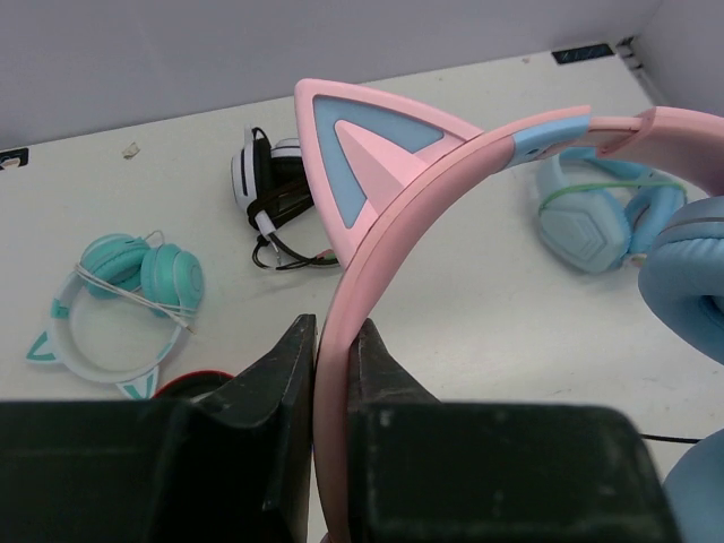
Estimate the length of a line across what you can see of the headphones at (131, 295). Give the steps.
Actual size ~ 17.3 cm
Edge pixels: (92, 380), (155, 246)
Size in pixels = sqrt((155 - 92)**2 + (380 - 246)**2) = 148 px
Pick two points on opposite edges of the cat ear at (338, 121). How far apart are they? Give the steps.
Actual size ~ 4.0 cm
Edge pixels: (299, 82), (403, 188)
Size in pixels = sqrt((403 - 299)**2 + (188 - 82)**2) = 148 px
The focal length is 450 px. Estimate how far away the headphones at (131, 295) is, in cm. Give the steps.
Distance = focal length * actual size / size in pixels = 450 * 17.3 / 148 = 52.6 cm
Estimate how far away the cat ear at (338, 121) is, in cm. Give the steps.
Distance = focal length * actual size / size in pixels = 450 * 4.0 / 148 = 12.2 cm
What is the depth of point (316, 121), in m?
0.119
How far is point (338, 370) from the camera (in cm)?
11.1
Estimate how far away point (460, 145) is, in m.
0.120
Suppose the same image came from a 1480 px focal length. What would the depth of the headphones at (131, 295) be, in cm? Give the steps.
Distance = focal length * actual size / size in pixels = 1480 * 17.3 / 148 = 173.0 cm
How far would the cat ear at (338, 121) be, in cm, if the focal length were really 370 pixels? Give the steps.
Distance = focal length * actual size / size in pixels = 370 * 4.0 / 148 = 10.0 cm
